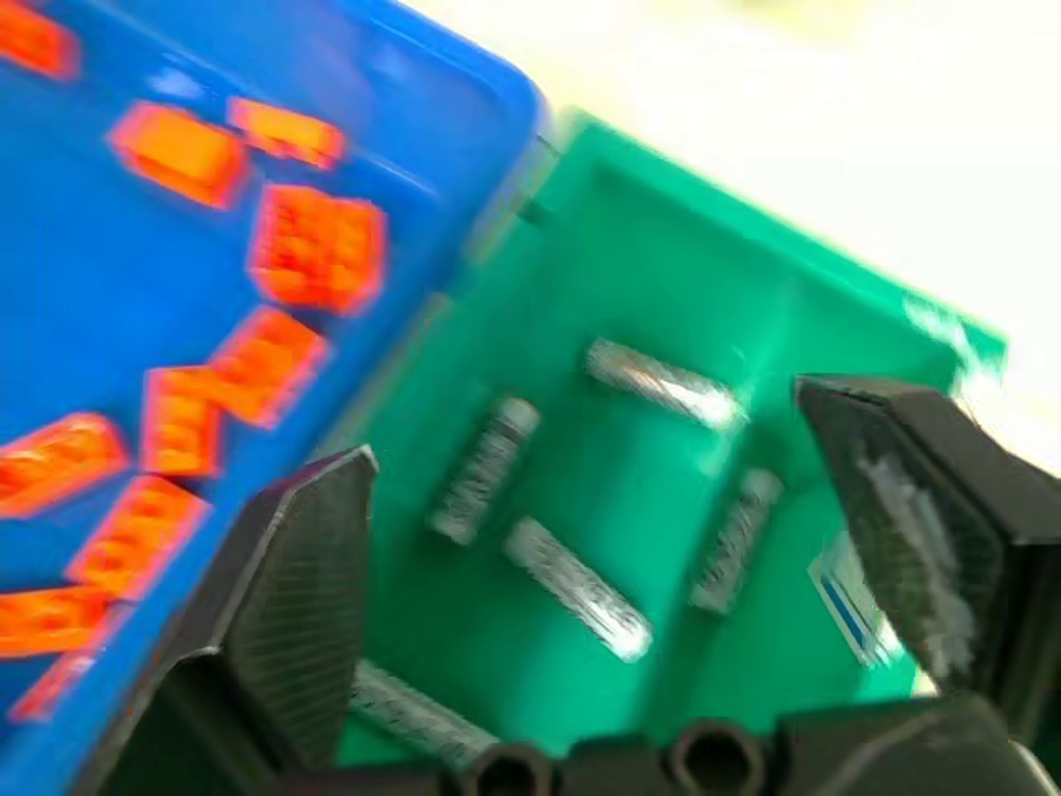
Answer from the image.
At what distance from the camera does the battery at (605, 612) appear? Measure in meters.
Its depth is about 0.200 meters.

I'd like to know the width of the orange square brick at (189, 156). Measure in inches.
About 1.0 inches.

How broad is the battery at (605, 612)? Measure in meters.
0.013 meters wide.

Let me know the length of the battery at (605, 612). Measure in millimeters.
It's 54 millimeters long.

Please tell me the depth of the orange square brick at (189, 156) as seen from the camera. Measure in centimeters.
That's 21.7 centimeters.

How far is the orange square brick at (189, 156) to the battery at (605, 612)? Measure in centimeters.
~20.2 centimeters

